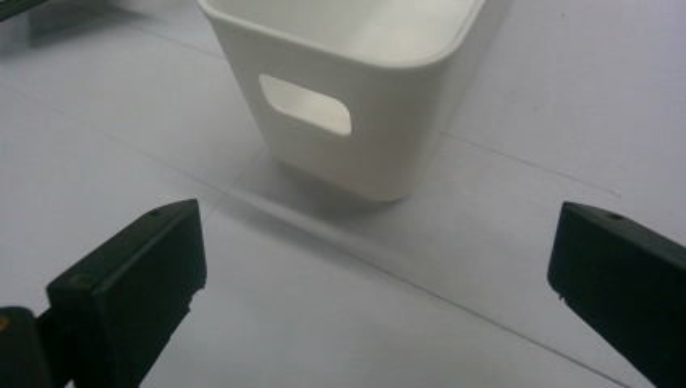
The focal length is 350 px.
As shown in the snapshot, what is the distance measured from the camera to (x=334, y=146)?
0.15m

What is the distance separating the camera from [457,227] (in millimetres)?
180

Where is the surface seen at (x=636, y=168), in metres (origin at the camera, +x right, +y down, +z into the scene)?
(0.163, -0.014, 0.194)

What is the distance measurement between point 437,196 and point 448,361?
0.266 feet

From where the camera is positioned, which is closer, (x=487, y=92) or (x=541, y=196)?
(x=541, y=196)

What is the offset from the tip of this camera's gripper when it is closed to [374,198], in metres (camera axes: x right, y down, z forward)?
(0.008, -0.004, 0.067)

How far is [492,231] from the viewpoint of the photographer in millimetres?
178

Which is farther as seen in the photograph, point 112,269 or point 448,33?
point 448,33

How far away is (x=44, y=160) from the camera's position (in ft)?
0.70

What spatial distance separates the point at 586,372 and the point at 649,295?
103mm

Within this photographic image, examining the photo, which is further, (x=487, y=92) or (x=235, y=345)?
(x=487, y=92)

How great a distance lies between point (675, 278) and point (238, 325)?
151 millimetres

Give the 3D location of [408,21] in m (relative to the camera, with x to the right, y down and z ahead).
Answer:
(0.050, -0.130, 0.265)

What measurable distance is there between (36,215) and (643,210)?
0.33m

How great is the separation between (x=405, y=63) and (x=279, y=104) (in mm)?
69

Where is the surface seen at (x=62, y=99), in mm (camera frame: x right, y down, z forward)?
(-195, -66, 243)

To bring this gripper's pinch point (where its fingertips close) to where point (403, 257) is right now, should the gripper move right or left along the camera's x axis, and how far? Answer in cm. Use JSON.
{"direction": "right", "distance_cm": 2.1}

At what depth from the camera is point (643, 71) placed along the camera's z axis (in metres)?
0.23

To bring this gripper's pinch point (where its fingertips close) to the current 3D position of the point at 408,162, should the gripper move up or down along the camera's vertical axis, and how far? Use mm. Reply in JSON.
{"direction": "up", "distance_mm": 20}

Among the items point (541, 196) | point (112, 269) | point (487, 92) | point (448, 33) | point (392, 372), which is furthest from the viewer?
point (448, 33)

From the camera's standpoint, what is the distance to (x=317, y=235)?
181mm

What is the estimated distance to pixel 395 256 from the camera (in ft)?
0.57

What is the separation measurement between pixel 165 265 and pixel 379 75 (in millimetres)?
76

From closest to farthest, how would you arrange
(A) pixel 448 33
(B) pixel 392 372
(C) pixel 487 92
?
(B) pixel 392 372
(C) pixel 487 92
(A) pixel 448 33

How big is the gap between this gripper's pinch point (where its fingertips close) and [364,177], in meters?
0.05

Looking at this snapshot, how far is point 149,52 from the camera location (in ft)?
0.87

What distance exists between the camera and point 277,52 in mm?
118
